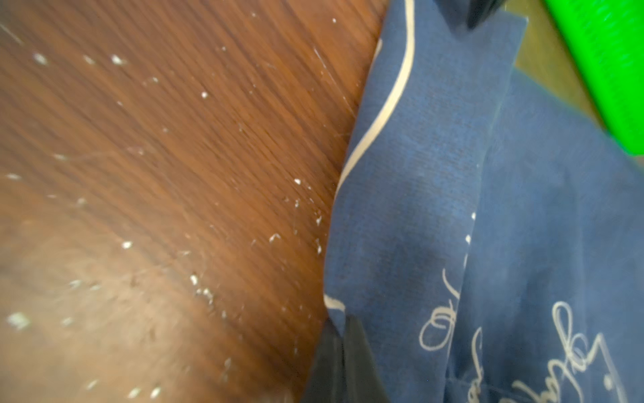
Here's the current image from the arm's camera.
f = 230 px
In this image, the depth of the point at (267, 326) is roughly 0.100 m.
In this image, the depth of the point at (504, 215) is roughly 0.138 m.
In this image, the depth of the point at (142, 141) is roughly 0.085 m.
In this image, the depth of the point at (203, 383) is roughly 0.089 m.
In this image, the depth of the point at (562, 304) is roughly 0.134 m.
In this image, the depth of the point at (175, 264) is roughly 0.087 m.
